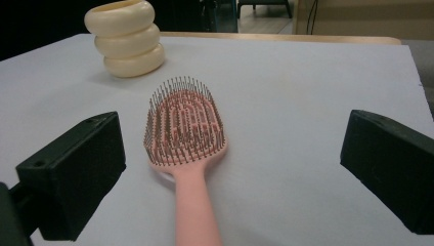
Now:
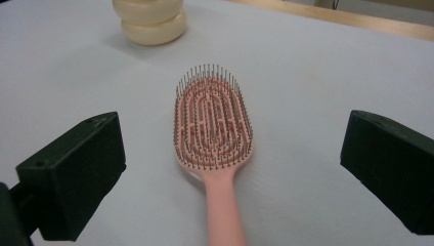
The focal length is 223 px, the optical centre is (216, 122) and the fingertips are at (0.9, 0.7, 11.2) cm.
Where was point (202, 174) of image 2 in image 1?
[172, 170]
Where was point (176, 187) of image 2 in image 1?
[148, 191]
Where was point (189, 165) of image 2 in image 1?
[160, 165]
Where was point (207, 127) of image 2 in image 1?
[180, 132]
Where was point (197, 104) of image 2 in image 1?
[171, 114]
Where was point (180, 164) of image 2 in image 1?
[153, 167]
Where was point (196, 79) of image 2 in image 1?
[169, 92]
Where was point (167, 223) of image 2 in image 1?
[136, 228]
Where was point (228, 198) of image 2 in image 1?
[198, 187]
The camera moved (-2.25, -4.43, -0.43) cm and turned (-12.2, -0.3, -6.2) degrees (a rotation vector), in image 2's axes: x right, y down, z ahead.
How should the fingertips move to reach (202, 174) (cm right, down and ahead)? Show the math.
In image 1: (172, 170)
Lens distortion: small
Corrected for the turn = (172, 170) rotated by (12.2, 0.3, 6.2) degrees = (172, 117)
Parallax in y = 117 − 174 = -57 px
Pixels from centre = 117 − 122 = -5 px
Depth = (focal length × move down − pixels from centre × move ahead) ÷ parallax = (223 × (-4.43) − (-5) × (-0.43)) ÷ (-57) = (-987.89 − 2.15) ÷ (-57) = -990.04 ÷ (-57) = 17.4 cm
Right of the camera = (x − centre x) × depth ÷ focal length = (202 − 216) × 17.4 ÷ 223 = -1.1 cm
Down from the camera = (y − centre y) × depth ÷ focal length = (174 − 122) × 17.4 ÷ 223 = 4.1 cm
Offset = (right, down, depth) − fingertips = (-1.1, 4.1, 17.4) − (0.9, 0.7, 11.2) = (-2.0, 3.4, 6.2) cm
Is that point where the fingertips would close? no
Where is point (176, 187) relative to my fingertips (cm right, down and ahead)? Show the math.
In image 1: (148, 191)
Lens distortion: small
Corrected for the turn = (148, 191) rotated by (12.2, 0.3, 6.2) degrees = (148, 134)
Parallax in y = 134 − 187 = -53 px
Pixels from centre = 134 − 122 = 12 px
Depth = (focal length × move down − pixels from centre × move ahead) ÷ parallax = (223 × (-4.43) − 12 × (-0.43)) ÷ (-53) = (-987.89 − (-5.16)) ÷ (-53) = -982.73 ÷ (-53) = 18.5 cm
Right of the camera = (x − centre x) × depth ÷ focal length = (176 − 216) × 18.5 ÷ 223 = -3.3 cm
Down from the camera = (y − centre y) × depth ÷ focal length = (187 − 122) × 18.5 ÷ 223 = 5.4 cm
Offset = (right, down, depth) − fingertips = (-3.3, 5.4, 18.5) − (0.9, 0.7, 11.2) = (-4.2, 4.7, 7.3) cm
Is that point where the fingertips would close? no
